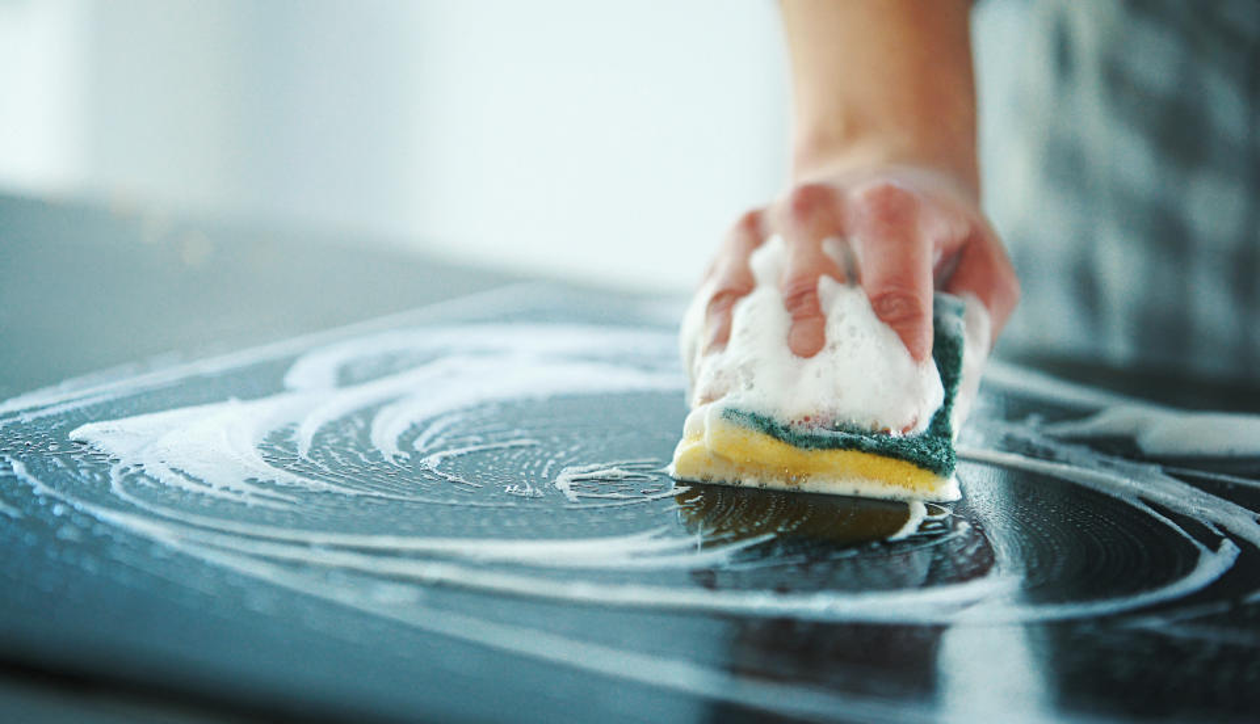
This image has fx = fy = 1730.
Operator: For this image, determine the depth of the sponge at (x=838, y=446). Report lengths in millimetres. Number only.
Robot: 470
